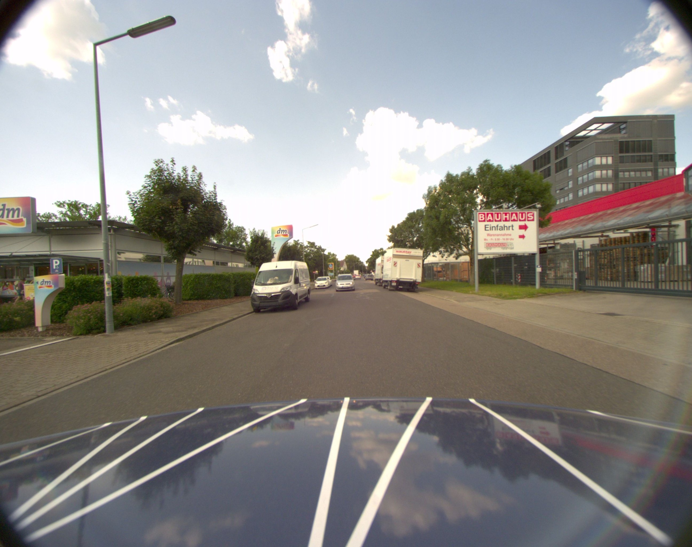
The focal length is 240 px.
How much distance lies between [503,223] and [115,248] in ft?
82.0

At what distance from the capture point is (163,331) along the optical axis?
7.98m

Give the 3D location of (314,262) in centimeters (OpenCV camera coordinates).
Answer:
(-824, -356, 6138)

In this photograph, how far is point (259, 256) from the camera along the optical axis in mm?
24228

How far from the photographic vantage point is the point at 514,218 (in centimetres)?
1615

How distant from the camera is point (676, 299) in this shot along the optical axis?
33.0 ft

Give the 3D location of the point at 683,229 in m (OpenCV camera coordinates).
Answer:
(27.98, -3.85, 20.21)

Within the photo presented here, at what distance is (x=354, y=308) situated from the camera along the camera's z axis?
11.8m

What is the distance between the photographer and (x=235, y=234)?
5230cm

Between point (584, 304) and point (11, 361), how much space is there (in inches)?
722

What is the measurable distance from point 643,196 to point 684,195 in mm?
2873

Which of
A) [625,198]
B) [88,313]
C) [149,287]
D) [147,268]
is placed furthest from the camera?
[625,198]

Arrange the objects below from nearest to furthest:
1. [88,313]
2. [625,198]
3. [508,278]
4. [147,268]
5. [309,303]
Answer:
[88,313]
[309,303]
[147,268]
[508,278]
[625,198]

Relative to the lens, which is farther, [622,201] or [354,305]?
[622,201]

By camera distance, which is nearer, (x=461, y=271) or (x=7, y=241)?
(x=7, y=241)

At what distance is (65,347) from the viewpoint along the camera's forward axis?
623cm

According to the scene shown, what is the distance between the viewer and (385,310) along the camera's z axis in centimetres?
1082

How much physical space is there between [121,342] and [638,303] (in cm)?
1895

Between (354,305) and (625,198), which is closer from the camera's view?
(354,305)

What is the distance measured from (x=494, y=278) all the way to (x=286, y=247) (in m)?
26.7

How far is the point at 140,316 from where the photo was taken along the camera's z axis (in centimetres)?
839

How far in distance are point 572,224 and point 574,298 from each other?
1030 inches

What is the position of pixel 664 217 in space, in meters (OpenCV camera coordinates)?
(23.08, -4.31, 17.71)
